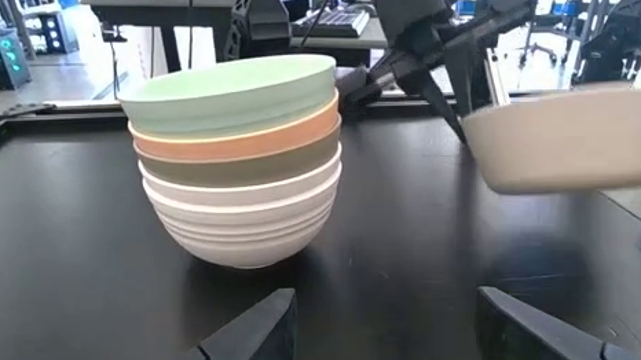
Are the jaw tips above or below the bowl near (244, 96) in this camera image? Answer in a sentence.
In the camera image, the jaw tips are below the bowl near (244, 96).

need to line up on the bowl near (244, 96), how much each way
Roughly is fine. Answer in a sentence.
The in-plane displacement between the gripper axis and the bowl near (244, 96) amounts to 3 inches to the left and 2 inches up.

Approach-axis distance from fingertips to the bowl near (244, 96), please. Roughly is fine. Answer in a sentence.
Along the gripper's pointing direction, the bowl near (244, 96) lies ahead of the fingertips by 7 inches.

